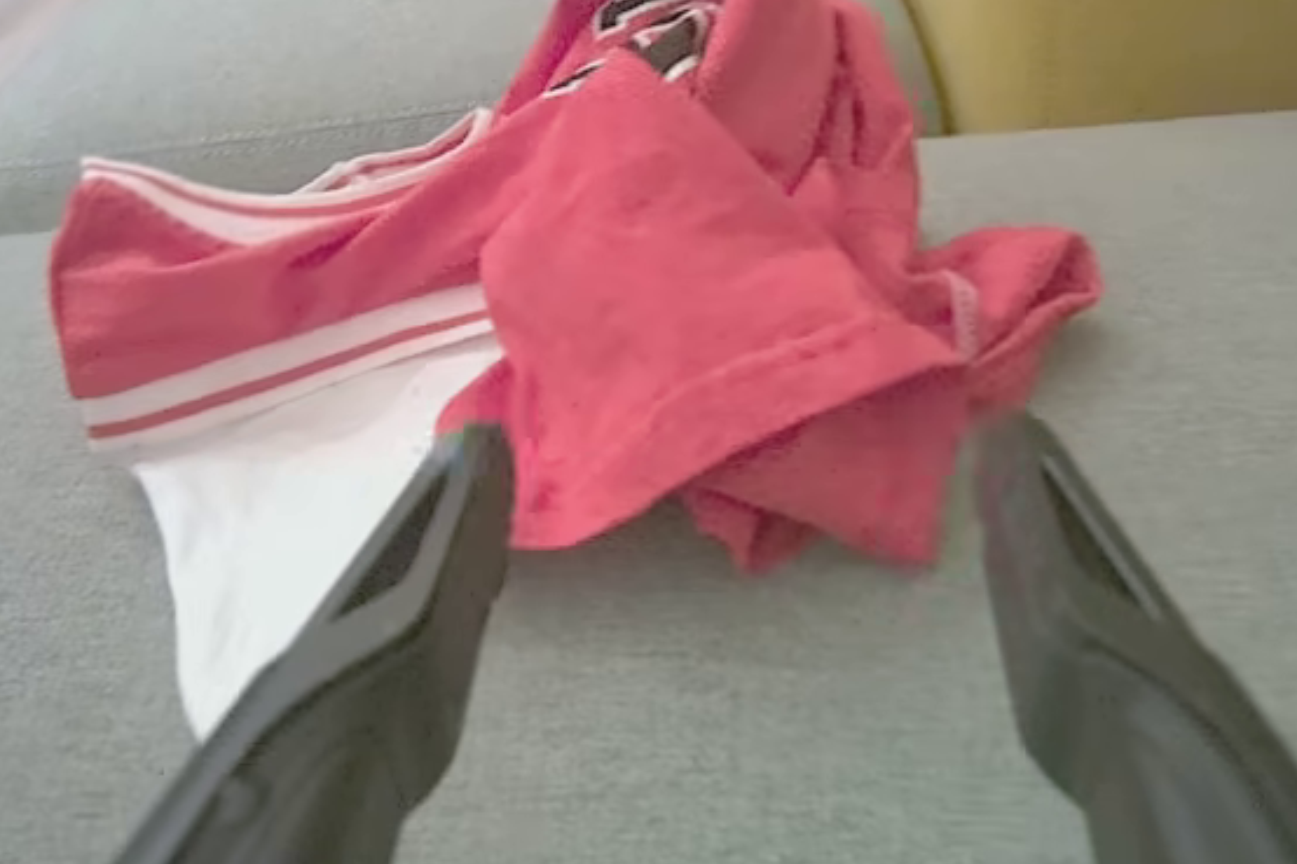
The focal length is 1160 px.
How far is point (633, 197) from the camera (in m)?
0.248
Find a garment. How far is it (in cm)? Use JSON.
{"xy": [626, 277], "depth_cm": 24.3}
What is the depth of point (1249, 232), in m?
0.342
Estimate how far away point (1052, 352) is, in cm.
30.1
